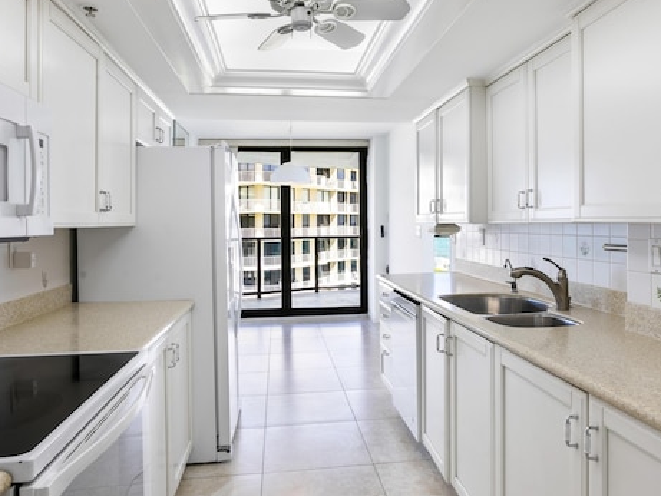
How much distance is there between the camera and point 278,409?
3.39 metres

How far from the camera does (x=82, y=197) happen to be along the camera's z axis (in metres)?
2.09

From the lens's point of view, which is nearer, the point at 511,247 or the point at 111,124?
the point at 111,124

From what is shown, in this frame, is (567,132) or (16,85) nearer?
(16,85)

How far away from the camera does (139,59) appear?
2.62m

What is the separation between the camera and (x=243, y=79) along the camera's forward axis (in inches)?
130

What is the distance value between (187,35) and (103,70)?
46 cm

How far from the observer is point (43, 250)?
2.45 m

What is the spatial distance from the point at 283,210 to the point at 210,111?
8.44 feet

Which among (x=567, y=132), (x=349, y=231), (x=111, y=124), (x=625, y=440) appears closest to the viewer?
(x=625, y=440)

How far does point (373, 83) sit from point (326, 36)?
960mm

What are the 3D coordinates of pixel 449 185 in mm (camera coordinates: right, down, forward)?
(855, -448, 3210)

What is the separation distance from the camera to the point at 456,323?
2121mm

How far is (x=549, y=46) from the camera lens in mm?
2168

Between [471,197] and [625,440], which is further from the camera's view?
[471,197]

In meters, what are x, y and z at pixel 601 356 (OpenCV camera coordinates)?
(0.87, 0.35, 1.44)

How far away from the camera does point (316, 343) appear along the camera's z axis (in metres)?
5.12

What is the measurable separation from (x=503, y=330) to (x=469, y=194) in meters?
1.26

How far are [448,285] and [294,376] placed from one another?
1.75m

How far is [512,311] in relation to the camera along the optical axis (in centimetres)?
263

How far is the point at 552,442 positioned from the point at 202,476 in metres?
1.90

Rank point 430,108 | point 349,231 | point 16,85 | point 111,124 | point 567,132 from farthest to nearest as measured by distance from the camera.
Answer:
point 349,231 > point 430,108 > point 111,124 > point 567,132 > point 16,85

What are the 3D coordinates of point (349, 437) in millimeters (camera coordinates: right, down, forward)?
(123, 1193, 2919)
